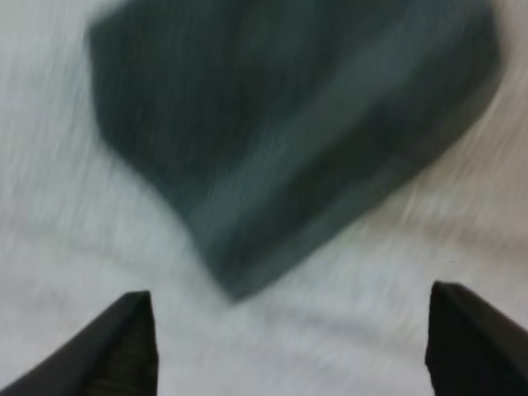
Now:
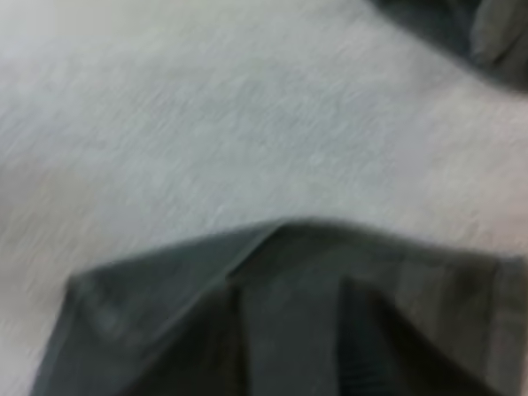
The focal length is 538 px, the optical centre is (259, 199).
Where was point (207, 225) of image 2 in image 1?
out of view
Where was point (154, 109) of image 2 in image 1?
out of view
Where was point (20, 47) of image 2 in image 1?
out of view
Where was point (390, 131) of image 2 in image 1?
out of view
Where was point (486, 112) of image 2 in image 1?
out of view
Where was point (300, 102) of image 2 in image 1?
out of view
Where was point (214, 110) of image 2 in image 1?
out of view
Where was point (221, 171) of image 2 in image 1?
out of view
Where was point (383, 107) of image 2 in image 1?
out of view
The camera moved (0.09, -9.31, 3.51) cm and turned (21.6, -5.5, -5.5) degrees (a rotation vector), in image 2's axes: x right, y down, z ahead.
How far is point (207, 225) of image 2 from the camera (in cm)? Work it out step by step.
Same point in image 1: out of view, so can't triangulate
Estimated depth ~ 34.4 cm
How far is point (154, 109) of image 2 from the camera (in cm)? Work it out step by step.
Same point in image 1: out of view, so can't triangulate
Estimated depth ~ 38.8 cm
